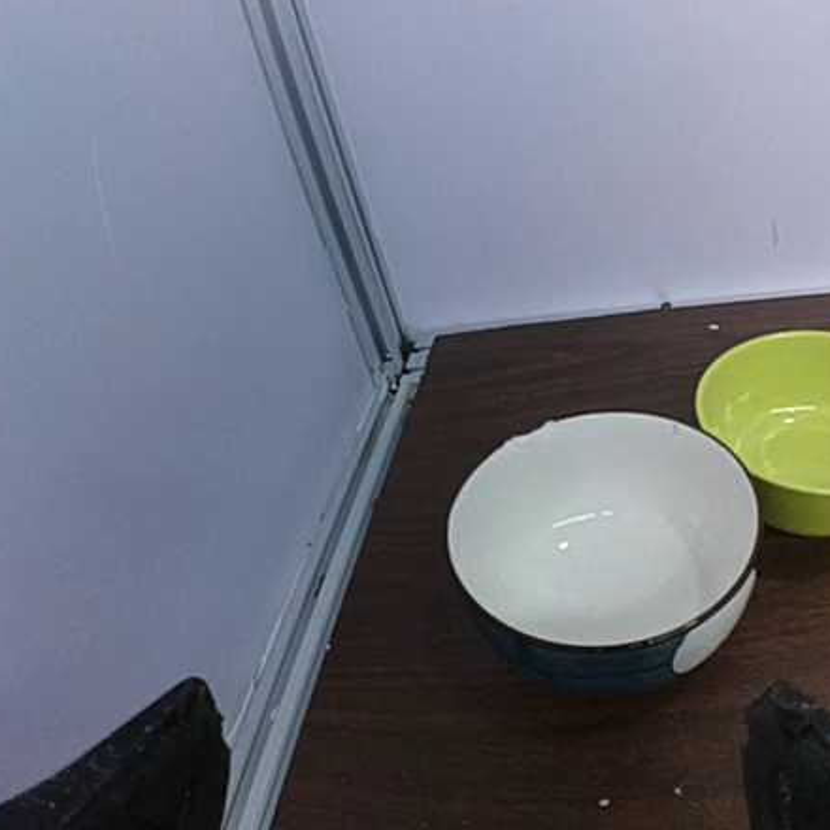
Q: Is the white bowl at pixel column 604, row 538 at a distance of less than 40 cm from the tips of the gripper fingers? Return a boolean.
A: True
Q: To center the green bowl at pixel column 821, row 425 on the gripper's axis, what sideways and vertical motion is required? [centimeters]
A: 17.1 cm to the right, then 4.6 cm down
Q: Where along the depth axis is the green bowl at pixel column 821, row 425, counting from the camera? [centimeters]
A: 28.9 cm
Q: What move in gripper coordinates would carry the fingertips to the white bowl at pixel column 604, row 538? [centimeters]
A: 5.0 cm to the right, then 7.2 cm down, then 14.6 cm forward
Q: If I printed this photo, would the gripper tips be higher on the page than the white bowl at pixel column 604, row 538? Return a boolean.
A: False
